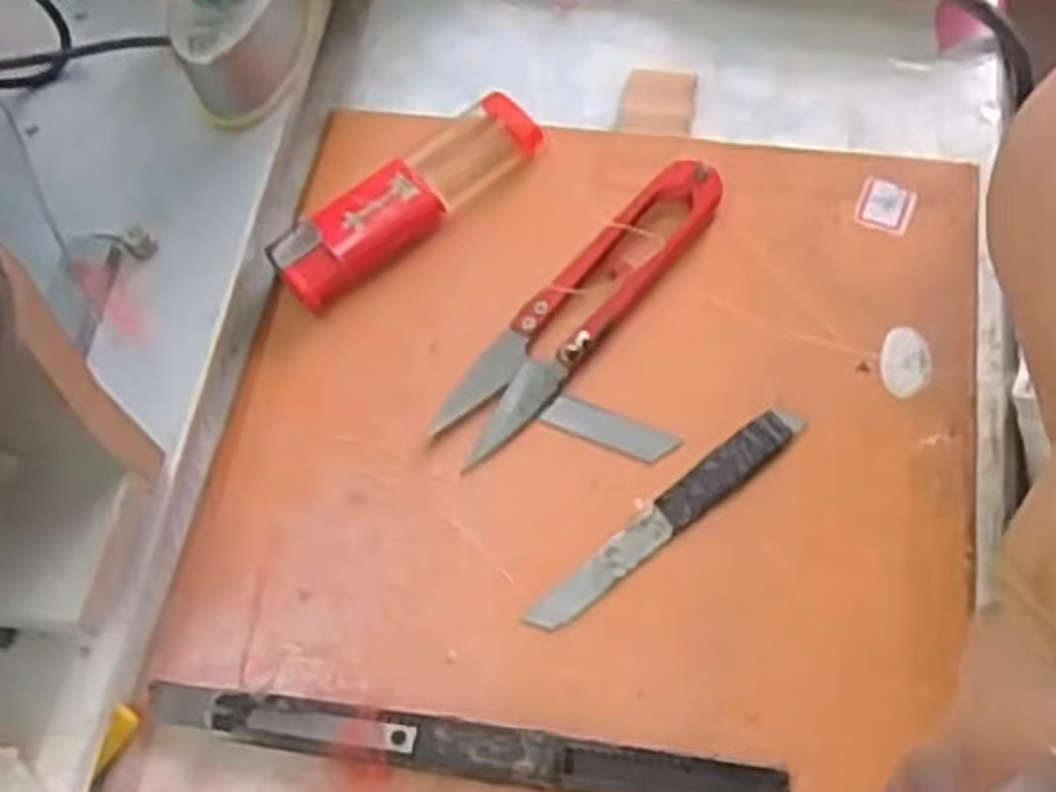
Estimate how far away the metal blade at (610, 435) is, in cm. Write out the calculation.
Opposite edges: (548, 407), (671, 454)
True size across the line of sight: about 3.3 cm
Size in pixels = sqrt((671 - 548)^2 + (454 - 407)^2) = 132 px
Focal length: about 1170 px
Distance from the camera = focal length * true size / size in pixels = 1170 * 3.3 / 132 = 29.2 cm
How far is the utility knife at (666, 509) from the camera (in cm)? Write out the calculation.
Opposite edges: (530, 626), (792, 417)
True size across the line of sight: about 8.0 cm
Size in pixels = sqrt((792 - 530)^2 + (626 - 417)^2) = 335 px
Distance from the camera = focal length * true size / size in pixels = 1170 * 8.0 / 335 = 27.9 cm
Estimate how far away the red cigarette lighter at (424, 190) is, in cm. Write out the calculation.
Opposite edges: (283, 284), (528, 115)
True size across the line of sight: about 8.2 cm
Size in pixels = sqrt((528 - 283)^2 + (284 - 115)^2) = 298 px
Distance from the camera = focal length * true size / size in pixels = 1170 * 8.2 / 298 = 32.2 cm
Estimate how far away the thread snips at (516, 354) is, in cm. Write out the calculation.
Opposite edges: (686, 160), (429, 446)
True size across the line of sight: about 10.0 cm
Size in pixels = sqrt((686 - 429)^2 + (446 - 160)^2) = 385 px
Distance from the camera = focal length * true size / size in pixels = 1170 * 10.0 / 385 = 30.4 cm
